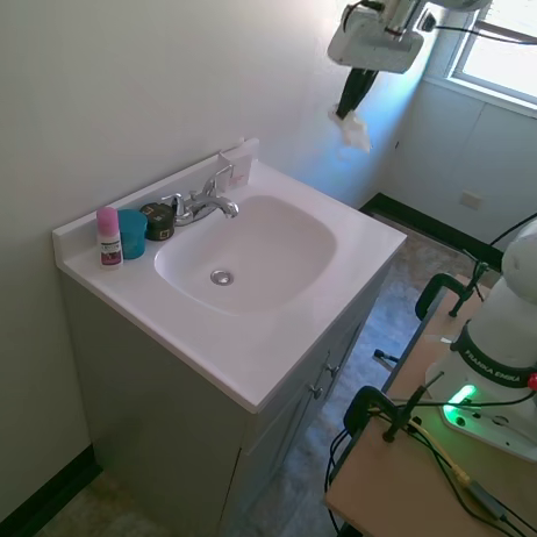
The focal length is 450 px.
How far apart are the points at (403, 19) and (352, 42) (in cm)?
8.7
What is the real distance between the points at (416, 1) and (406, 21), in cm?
2.9
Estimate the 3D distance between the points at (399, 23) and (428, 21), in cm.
7.8
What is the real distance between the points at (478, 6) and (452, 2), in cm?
5.3
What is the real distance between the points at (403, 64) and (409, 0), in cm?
14.0
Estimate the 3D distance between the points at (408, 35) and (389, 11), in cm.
7.6
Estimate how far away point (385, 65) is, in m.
0.816
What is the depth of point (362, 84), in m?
0.829
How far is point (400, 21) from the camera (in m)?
0.731
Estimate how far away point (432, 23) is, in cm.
78.3
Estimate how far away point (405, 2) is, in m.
0.713
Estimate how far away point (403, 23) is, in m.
0.734
